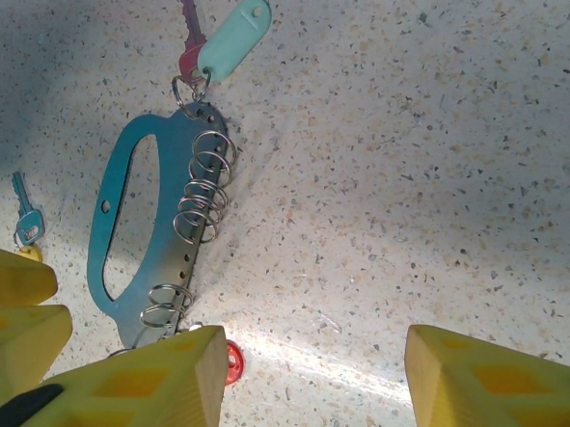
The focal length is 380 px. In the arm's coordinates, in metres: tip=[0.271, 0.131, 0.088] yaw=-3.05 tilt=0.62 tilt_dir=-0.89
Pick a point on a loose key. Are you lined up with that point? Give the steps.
Loose key: pixel (24, 210)
Spot straight below the gripper: (381, 289)
Gap right in the picture ≈ -0.246 m
Gap up in the picture ≈ 0.041 m
Picture right, in the arm's axes = (cos(yaw), sin(yaw)) = (cos(-3.05), sin(-3.05)) = (-0.996, -0.091)
Picture up, in the arm's axes = (-sin(yaw), cos(yaw)) = (0.091, -0.996)
Move = gap right × picture right + gap up × picture up = -0.246 × (-0.996, -0.091) + 0.041 × (0.091, -0.996) = (0.249, -0.018) m
Goal = tip + move = (0.271, 0.131) + (0.249, -0.018) = (0.520, 0.113) m
Length of the move = √(0.249² + (-0.018)²) = 0.250 m
Lined up (within 0.02 m)? 0.250 ≥ 0.02, so no
